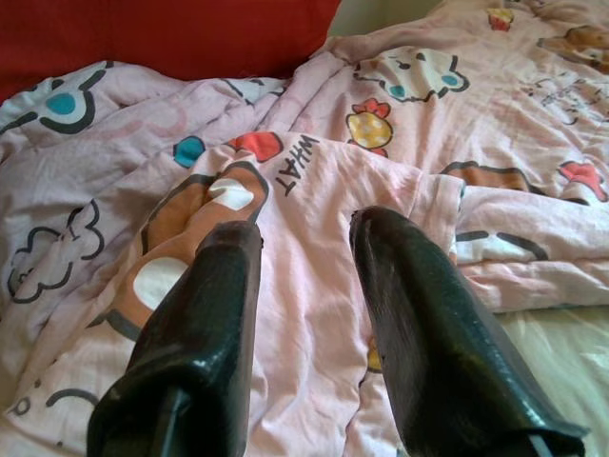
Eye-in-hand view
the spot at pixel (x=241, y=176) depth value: 34.9 centimeters.
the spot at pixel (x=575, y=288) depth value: 36.9 centimeters.
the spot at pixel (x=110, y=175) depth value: 37.8 centimeters.
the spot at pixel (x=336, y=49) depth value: 74.2 centimeters.
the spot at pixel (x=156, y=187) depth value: 36.9 centimeters.
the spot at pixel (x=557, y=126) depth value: 56.7 centimeters.
